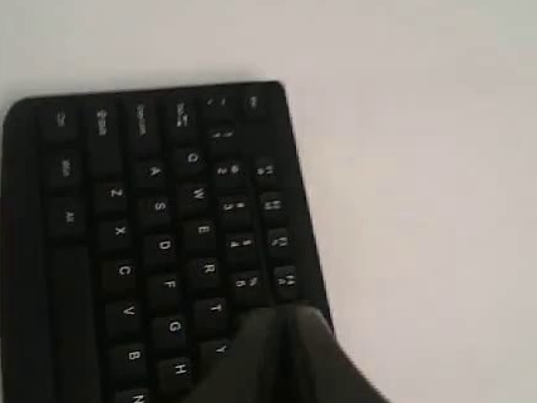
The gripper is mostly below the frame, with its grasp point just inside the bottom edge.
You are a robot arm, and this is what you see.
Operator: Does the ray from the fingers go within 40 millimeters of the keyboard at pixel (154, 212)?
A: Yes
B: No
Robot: B
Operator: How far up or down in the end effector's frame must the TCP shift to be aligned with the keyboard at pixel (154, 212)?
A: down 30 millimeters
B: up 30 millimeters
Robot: A
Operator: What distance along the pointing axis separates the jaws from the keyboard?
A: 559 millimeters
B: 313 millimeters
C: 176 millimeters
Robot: C
